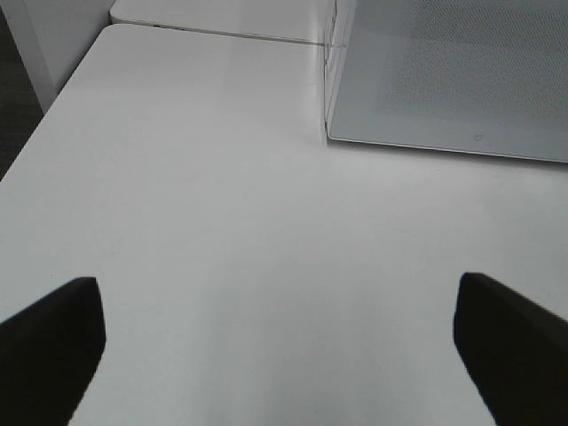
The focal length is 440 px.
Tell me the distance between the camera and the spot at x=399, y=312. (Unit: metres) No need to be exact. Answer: 0.39
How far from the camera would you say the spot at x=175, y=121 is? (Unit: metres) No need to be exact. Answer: 0.55
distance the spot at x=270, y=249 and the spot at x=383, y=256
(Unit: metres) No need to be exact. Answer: 0.11
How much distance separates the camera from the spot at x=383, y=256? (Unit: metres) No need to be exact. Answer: 0.43
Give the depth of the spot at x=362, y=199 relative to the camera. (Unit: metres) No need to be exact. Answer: 0.48
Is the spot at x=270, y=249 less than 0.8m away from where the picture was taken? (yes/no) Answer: Yes
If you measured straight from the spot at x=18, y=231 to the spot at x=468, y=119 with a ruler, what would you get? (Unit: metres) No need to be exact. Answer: 0.48
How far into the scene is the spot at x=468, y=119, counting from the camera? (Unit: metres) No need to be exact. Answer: 0.49
